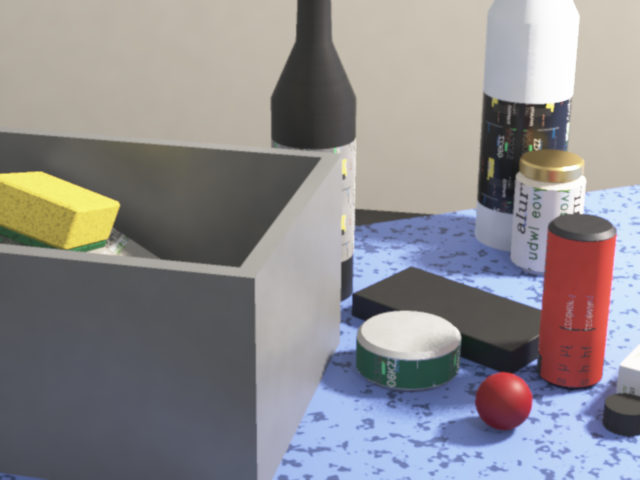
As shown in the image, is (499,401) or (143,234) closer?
(499,401)

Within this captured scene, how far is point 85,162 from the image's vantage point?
1.080m

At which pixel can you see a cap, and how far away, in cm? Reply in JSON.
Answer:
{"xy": [622, 414], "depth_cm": 95.4}

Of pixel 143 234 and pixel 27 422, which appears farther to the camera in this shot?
pixel 143 234

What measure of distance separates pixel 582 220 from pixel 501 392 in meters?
0.157

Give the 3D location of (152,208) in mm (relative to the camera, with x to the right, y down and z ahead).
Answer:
(-141, -27, 1081)

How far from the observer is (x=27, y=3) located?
365.5cm

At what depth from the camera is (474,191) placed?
11.866 ft

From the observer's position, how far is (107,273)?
82.7 cm

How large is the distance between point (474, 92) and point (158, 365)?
276.4cm

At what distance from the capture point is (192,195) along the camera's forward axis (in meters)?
1.068

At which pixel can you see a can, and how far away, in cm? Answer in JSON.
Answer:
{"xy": [576, 300], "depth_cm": 99.3}

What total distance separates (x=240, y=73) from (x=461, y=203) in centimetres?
72.4

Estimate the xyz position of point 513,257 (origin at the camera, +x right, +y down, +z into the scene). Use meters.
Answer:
(0.189, 0.017, 1.253)

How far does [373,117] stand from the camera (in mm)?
3591

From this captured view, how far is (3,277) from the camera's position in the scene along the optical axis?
0.847 metres

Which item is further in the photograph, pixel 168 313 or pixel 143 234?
pixel 143 234

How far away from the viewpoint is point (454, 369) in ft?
3.385

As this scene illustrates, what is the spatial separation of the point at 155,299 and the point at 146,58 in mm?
2904
